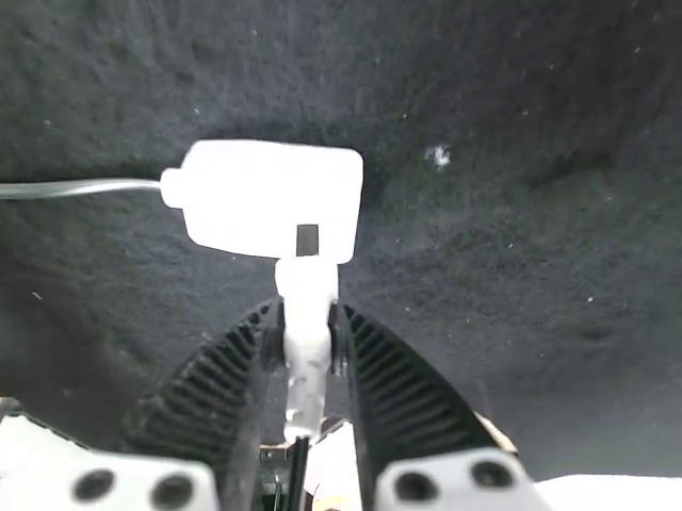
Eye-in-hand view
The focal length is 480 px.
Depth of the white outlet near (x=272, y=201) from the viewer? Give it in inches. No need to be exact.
5 inches or so.
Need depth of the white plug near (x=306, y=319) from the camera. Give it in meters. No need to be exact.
0.12 meters.
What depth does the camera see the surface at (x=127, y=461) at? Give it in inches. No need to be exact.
About 3 inches.
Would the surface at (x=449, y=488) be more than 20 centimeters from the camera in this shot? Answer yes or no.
No
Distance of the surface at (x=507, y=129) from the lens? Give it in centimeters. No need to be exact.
Estimated at 13 centimeters.
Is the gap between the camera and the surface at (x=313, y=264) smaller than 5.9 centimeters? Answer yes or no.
No
